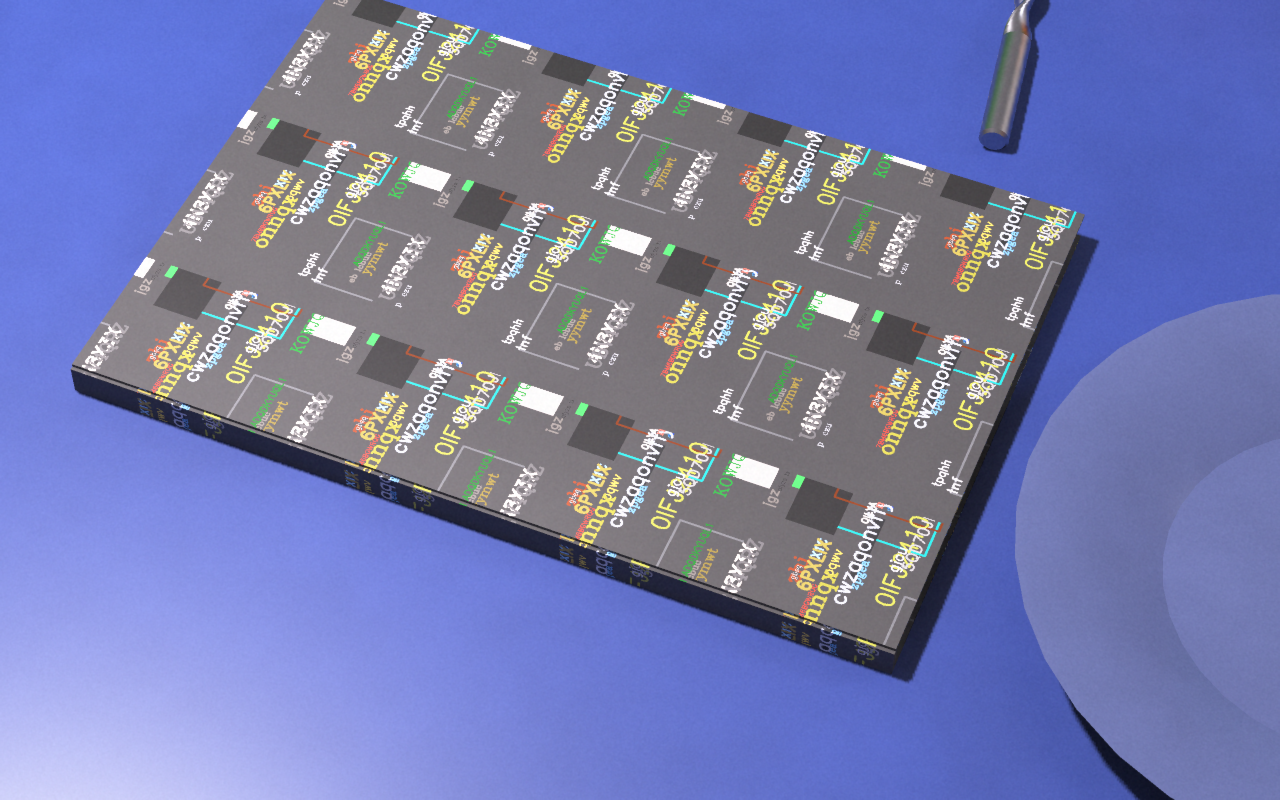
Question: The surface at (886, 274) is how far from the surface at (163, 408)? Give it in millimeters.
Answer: 199

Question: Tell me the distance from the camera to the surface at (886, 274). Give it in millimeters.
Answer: 812

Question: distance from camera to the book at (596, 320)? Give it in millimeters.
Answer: 800

